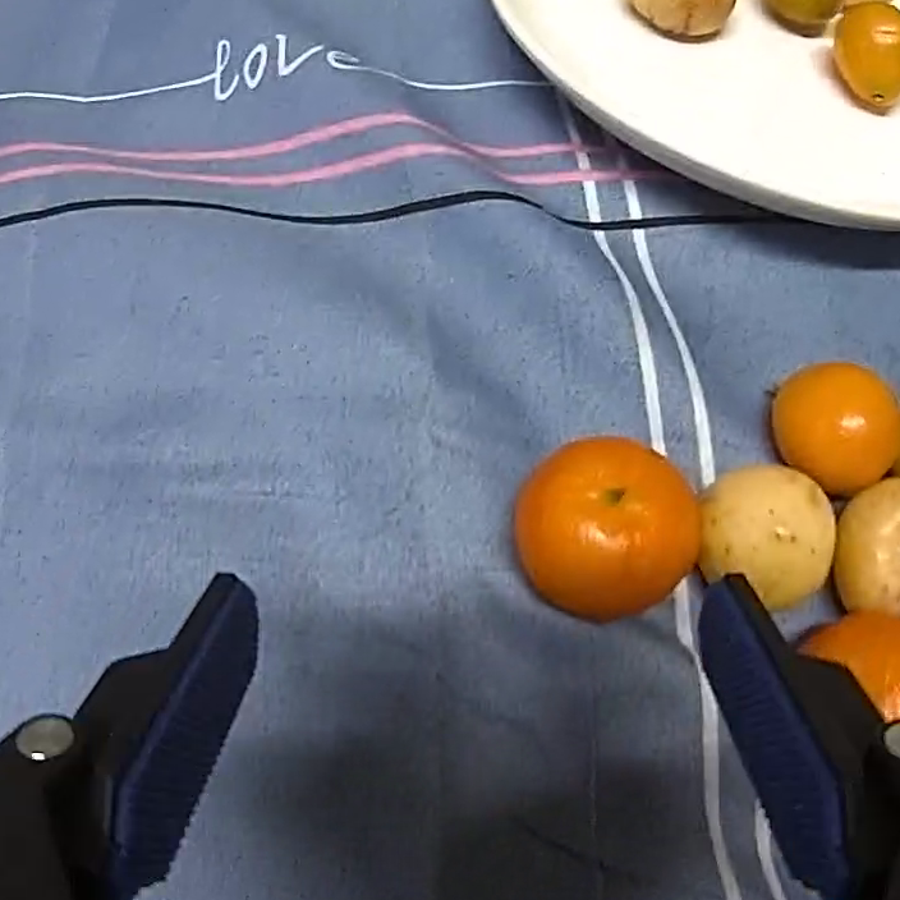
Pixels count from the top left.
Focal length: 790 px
Pushing the white plate at (748, 113) to the orange at (606, 523) moves it, in depth from the camera, closer
To reach the white plate at (748, 113), the orange at (606, 523) would have to move horizontally in the image, toward the right.
Toward the orange at (606, 523), the white plate at (748, 113) must move in the image in this vertical direction: down.
